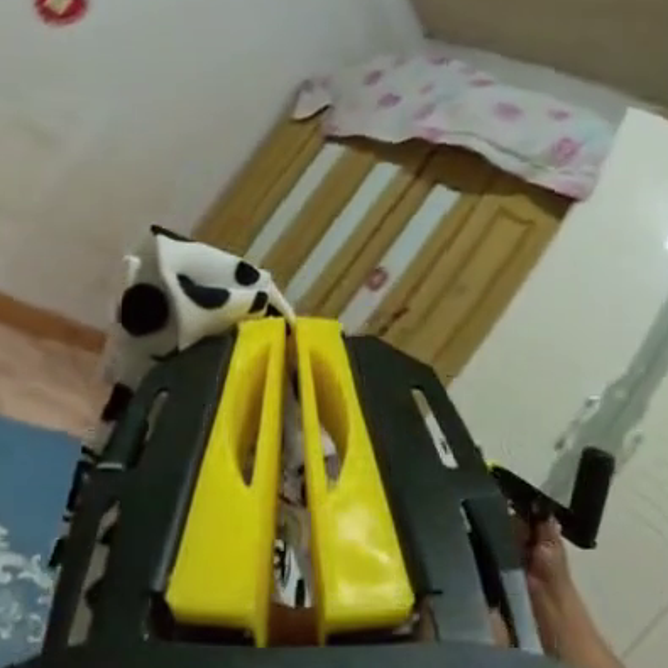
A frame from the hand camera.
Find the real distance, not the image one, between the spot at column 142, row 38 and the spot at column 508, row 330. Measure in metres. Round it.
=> I get 2.2 meters.
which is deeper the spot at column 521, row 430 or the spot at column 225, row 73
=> the spot at column 225, row 73
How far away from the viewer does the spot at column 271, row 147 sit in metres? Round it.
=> I'd say 2.8 meters.
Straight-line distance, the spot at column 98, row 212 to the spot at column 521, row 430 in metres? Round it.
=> roughly 2.3 meters
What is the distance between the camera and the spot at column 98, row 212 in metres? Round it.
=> Somewhere near 2.3 meters.
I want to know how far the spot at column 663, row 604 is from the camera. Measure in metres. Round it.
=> It's roughly 1.2 meters from the lens.
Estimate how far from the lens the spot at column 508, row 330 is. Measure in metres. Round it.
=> The depth is 1.8 meters.
